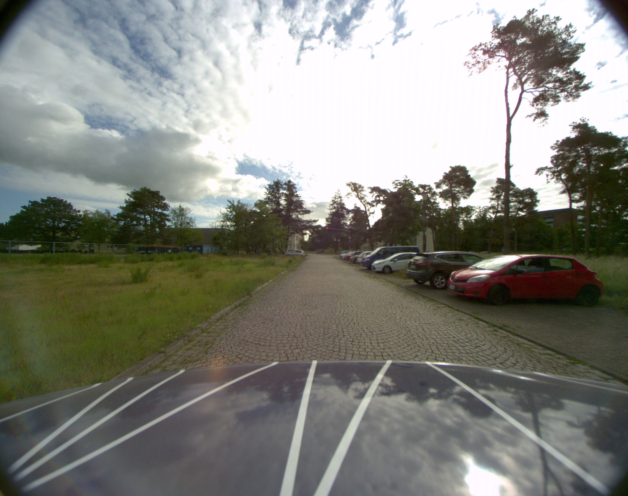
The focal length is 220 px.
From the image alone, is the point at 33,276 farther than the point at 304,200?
No

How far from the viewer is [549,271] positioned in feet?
21.1

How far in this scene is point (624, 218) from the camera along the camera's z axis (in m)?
72.5

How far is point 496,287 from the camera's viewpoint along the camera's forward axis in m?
6.32

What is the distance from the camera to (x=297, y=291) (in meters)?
8.96

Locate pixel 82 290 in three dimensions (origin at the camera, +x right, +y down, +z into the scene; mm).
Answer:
(-9099, 1549, 8637)

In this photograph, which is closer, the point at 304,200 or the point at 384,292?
the point at 384,292

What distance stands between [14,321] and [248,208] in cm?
3531

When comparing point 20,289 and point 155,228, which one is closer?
point 20,289

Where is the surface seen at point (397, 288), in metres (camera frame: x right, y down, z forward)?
(3.85, 1.77, 10.36)

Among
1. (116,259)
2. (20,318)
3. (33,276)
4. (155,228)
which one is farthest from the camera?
(155,228)

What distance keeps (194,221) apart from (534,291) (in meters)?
74.6

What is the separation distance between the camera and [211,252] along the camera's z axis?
34.2 meters

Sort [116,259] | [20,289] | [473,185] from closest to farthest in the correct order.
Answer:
[20,289]
[116,259]
[473,185]

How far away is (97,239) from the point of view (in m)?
62.1

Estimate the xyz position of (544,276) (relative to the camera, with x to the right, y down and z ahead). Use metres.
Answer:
(6.68, 0.77, 6.44)

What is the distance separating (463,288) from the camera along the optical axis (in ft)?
22.4

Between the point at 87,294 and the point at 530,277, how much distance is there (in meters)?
14.3

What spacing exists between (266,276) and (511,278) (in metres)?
10.2

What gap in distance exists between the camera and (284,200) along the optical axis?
59760 millimetres

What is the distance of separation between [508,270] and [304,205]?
5682cm

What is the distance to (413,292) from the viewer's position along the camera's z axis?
9.16 meters

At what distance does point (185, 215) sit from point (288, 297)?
67430 millimetres
